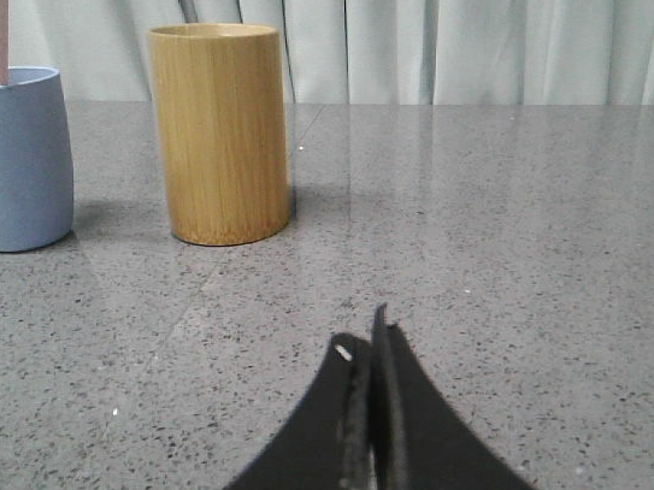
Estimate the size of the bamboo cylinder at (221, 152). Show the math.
Physical span ≈ 14.8 cm
Edge pixels: (212, 25), (228, 243)
Span in pixels = √((228 - 212)² + (243 - 25)²) = 219 px
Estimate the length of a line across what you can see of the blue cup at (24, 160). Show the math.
Physical span ≈ 12.1 cm
Edge pixels: (24, 68), (24, 249)
Span in pixels = 249 - 68 = 181 px
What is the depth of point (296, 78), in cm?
76.3
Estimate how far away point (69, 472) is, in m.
0.214
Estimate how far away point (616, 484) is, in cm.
20.5
